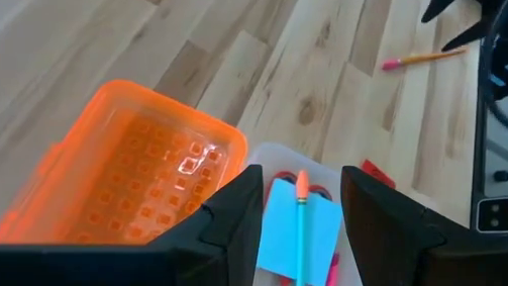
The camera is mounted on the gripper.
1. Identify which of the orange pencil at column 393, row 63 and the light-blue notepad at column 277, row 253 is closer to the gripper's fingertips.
light-blue notepad
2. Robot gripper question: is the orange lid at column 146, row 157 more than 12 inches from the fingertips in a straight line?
Nope.
